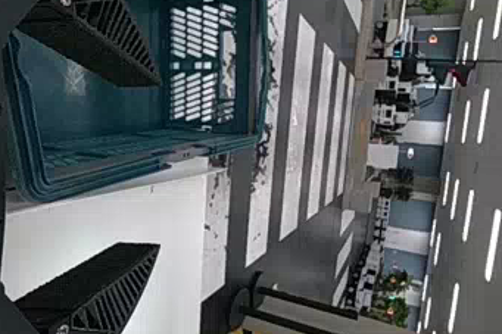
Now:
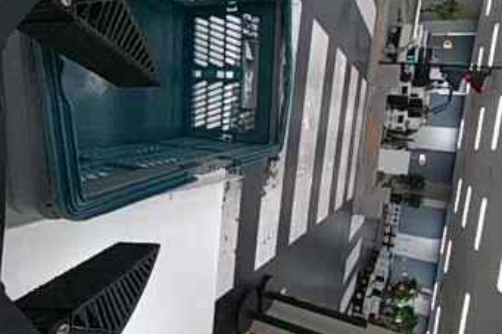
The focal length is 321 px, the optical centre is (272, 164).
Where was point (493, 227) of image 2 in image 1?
[480, 219]
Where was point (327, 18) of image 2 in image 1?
[313, 14]
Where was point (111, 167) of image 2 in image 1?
[82, 155]
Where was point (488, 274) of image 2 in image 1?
[475, 264]
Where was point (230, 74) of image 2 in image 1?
[208, 65]
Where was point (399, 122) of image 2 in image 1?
[387, 117]
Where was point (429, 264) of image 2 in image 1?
[419, 256]
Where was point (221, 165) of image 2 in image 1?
[196, 153]
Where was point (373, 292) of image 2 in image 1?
[364, 285]
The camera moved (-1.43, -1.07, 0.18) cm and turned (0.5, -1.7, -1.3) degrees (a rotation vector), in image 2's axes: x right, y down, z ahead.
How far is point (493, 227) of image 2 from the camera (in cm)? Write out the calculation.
In image 1: (480, 219)
Lens distortion: small
Without the rotation = (480, 219) rotated by (-0.5, 1.7, 1.3) degrees = (493, 228)
Shift in y = 228 - 227 = 1 px, too small to triangulate
Depth by eye ≈ 632.7 cm
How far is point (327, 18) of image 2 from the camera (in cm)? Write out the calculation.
In image 1: (313, 14)
Lens distortion: small
Without the rotation = (313, 14) rotated by (-0.5, 1.7, 1.3) degrees = (326, 18)
Shift in x = 326 - 327 = -1 px, too small to triangulate
Depth by eye ≈ 340.4 cm
